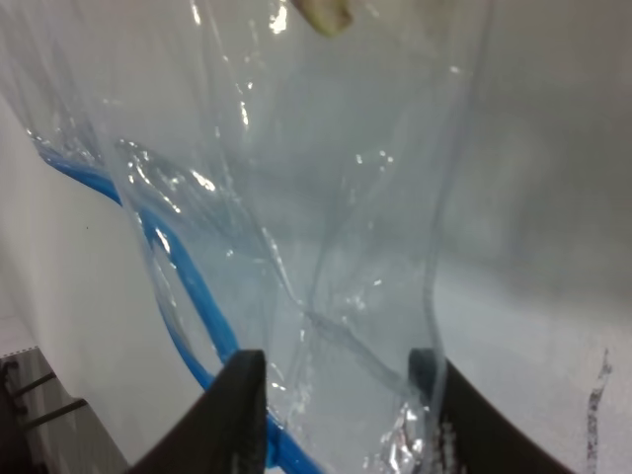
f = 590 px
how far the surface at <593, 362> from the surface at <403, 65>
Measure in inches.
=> 3.2
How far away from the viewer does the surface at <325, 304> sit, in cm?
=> 19.0
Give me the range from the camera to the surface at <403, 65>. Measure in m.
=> 0.148
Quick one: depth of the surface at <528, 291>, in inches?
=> 5.2
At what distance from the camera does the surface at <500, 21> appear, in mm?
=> 126
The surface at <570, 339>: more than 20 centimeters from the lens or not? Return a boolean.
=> false
